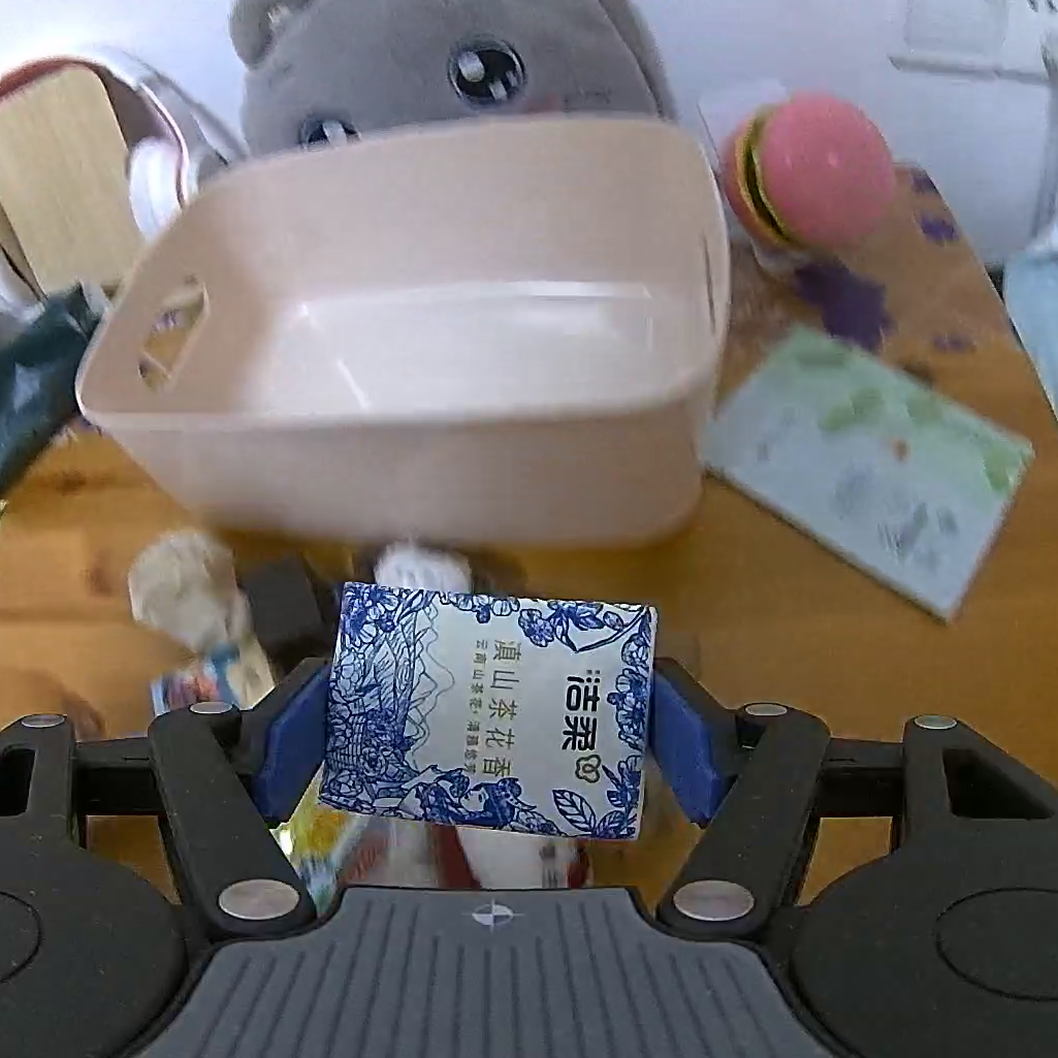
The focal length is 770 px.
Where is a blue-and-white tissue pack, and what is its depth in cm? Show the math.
Location: (491, 708)
Endpoints: (478, 831), (496, 595)
Apparent size = √((496 − 478)² + (831 − 595)²) = 237 px
Physical size ≈ 3.8 cm
Distance = focal length × physical size / apparent size = 770 × 3.8 / 237 = 12.3 cm
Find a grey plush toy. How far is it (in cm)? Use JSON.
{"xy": [435, 53], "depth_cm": 40.0}
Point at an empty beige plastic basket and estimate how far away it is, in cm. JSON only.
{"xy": [414, 383], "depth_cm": 42.3}
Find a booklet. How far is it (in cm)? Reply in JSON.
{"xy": [867, 455], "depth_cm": 35.4}
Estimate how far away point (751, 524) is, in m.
0.35
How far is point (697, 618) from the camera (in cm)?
32.7
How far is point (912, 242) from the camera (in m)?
0.44
